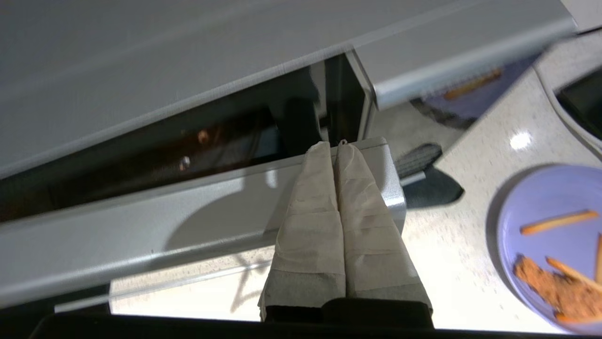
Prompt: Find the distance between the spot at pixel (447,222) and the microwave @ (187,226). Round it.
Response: Straight line: 35 centimeters.

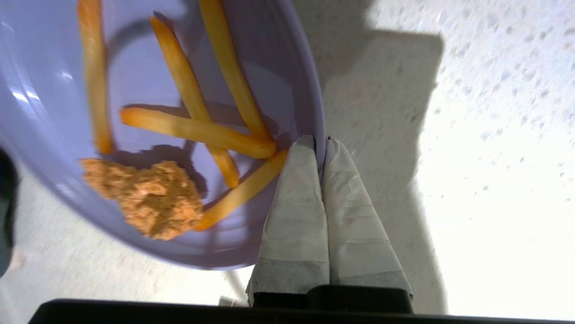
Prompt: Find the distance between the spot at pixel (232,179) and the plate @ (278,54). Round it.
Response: Straight line: 8 centimeters.

